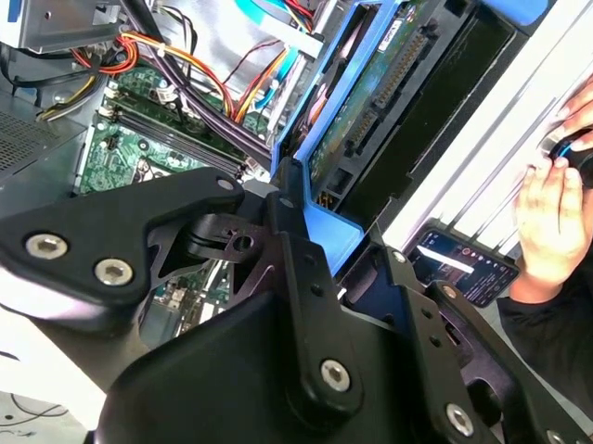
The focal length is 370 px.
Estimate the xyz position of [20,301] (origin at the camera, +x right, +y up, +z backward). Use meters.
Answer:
(-0.046, -0.013, -0.061)

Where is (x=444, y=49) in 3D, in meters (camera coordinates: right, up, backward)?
(0.045, 0.052, -0.109)

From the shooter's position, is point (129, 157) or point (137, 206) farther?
point (129, 157)

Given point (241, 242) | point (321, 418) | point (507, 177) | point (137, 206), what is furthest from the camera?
point (507, 177)

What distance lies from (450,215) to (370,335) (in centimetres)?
41.0

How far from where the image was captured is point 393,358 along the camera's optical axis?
85 millimetres

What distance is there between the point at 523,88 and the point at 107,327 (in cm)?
44.8

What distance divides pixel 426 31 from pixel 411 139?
3.2 cm

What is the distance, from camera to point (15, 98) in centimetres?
36.1

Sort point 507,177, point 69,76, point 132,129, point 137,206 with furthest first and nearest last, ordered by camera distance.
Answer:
point 507,177
point 132,129
point 69,76
point 137,206

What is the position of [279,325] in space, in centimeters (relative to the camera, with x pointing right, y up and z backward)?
(-0.4, -2.2, -7.8)

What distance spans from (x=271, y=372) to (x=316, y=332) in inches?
0.44

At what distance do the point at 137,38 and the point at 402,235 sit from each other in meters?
0.359

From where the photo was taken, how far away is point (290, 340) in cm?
7.0

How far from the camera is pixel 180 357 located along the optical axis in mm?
62

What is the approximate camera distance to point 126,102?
34.0cm

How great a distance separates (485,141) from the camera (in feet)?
1.346

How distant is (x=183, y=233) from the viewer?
0.101m

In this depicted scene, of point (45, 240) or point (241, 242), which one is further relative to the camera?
point (241, 242)

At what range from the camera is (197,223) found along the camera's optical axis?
102 millimetres

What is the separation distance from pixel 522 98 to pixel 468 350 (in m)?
0.382

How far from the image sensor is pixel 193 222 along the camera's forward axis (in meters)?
0.100

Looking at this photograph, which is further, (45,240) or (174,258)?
(174,258)
